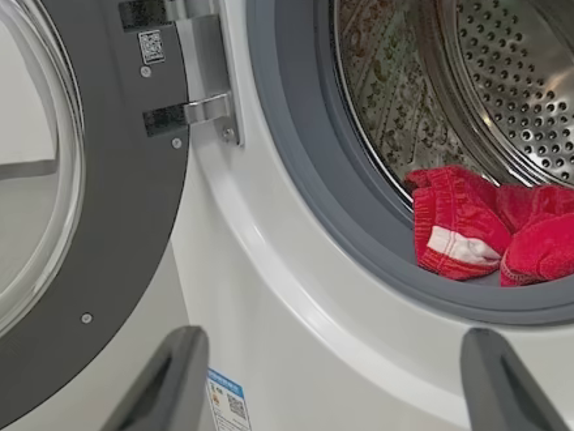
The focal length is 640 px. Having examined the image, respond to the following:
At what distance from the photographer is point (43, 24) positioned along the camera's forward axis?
0.427m

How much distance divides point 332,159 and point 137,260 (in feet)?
0.567

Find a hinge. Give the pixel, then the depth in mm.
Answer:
(204, 52), 506 mm

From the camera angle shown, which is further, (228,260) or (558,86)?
(558,86)

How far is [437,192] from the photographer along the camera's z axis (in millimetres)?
493

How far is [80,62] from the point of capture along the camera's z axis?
447 mm

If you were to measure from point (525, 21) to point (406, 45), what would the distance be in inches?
5.20

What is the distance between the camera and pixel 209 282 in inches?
24.23

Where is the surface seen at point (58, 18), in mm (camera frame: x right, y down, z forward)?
(-148, -125, 433)

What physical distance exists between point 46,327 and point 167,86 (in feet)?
0.657

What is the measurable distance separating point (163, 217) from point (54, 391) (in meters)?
0.160

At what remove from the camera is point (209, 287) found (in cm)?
61.9

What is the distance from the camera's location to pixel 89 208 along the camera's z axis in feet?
1.540

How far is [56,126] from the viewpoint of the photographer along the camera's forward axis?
0.448 meters

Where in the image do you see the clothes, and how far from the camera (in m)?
[528, 222], 0.451 m

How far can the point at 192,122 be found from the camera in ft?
1.684

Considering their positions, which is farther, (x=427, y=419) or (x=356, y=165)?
(x=356, y=165)

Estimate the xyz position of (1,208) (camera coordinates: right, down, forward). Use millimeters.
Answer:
(-193, -4, 440)

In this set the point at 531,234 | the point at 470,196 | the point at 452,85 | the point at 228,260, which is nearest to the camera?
the point at 531,234
